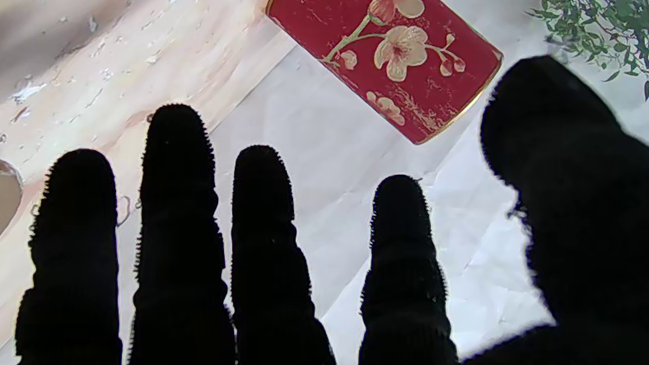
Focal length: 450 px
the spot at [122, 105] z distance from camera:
24.7 centimetres
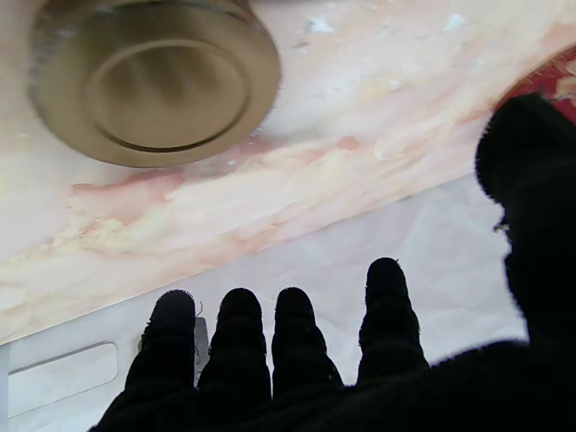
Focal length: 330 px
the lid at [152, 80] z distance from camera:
11.3 centimetres
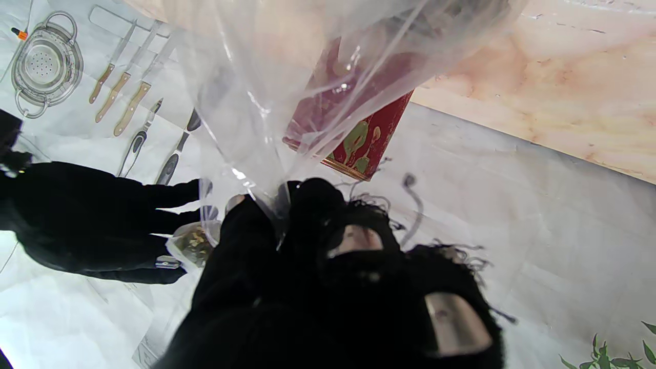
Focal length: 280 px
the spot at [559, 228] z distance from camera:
40.9 centimetres
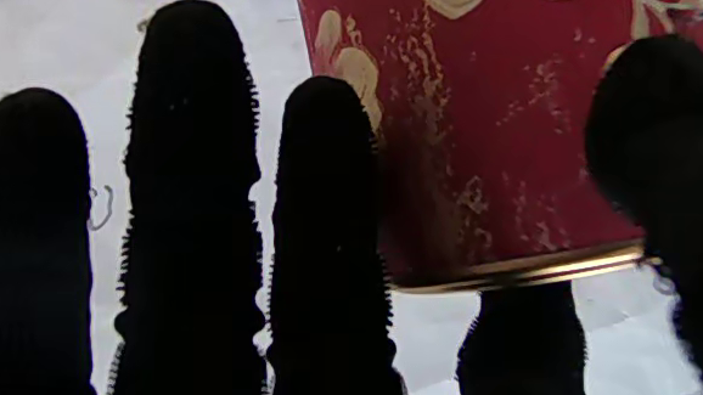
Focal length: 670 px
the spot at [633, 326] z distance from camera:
51.6 centimetres
